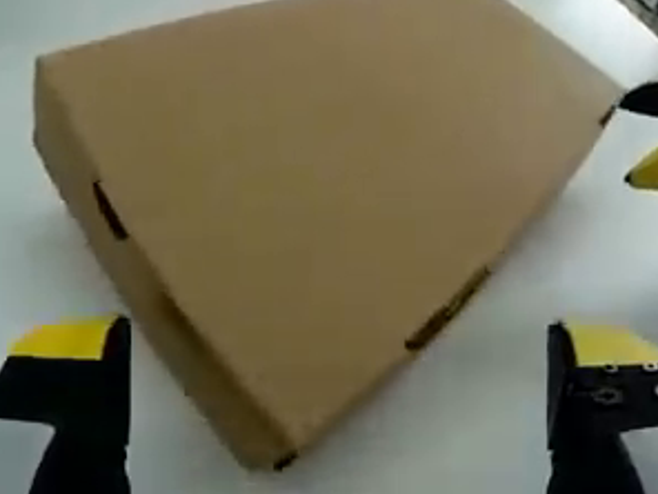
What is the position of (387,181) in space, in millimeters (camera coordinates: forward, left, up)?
(152, -19, 21)

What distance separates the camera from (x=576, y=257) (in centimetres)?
28.6

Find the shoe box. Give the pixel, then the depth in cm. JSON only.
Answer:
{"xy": [310, 170], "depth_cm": 14.6}

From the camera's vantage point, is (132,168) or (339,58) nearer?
(132,168)

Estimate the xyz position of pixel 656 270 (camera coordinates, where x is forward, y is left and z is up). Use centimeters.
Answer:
(30.0, -24.7, -3.3)

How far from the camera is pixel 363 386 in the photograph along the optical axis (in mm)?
113

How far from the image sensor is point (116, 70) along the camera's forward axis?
145 mm

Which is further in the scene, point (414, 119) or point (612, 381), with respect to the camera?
point (414, 119)

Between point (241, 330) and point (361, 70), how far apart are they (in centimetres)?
12.1

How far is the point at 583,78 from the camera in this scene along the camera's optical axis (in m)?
0.241

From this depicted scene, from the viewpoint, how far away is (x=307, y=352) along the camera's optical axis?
4.46 inches

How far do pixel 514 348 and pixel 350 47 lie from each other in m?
0.173

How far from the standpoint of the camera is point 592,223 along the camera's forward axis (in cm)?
31.0

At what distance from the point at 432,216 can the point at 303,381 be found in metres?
0.068

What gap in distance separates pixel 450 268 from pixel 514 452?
12.6 cm

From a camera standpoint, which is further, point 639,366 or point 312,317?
point 312,317

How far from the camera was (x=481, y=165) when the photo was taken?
0.553ft

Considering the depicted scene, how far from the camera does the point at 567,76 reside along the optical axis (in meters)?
0.236
